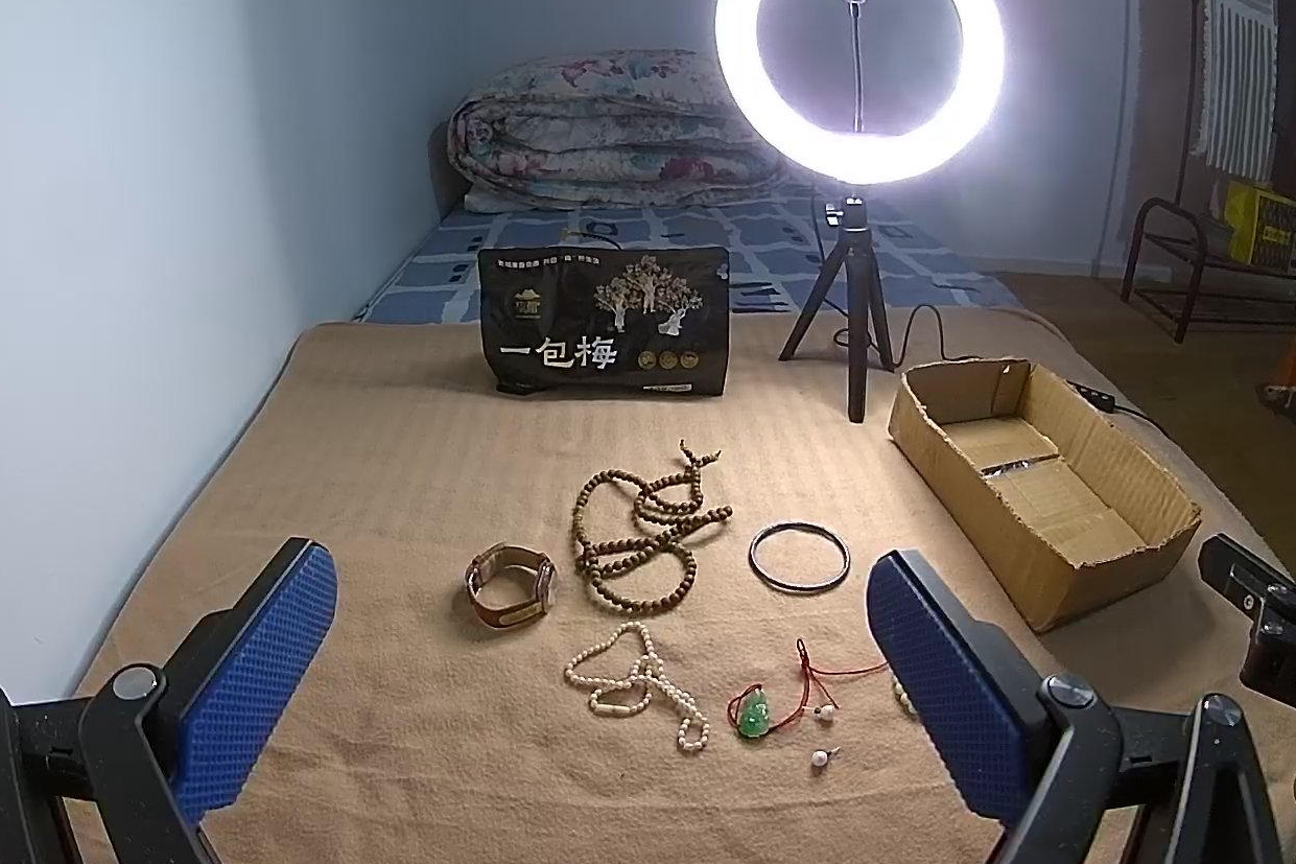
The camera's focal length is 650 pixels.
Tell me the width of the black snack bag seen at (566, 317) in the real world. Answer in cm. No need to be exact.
13 cm.
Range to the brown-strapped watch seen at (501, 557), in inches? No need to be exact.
16 in.
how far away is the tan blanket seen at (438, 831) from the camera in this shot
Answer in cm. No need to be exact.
25 cm.
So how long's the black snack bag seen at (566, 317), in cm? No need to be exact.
23 cm.
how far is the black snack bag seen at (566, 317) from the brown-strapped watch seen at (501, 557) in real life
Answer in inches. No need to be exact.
10 in.
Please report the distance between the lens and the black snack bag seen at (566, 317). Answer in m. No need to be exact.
0.60 m.
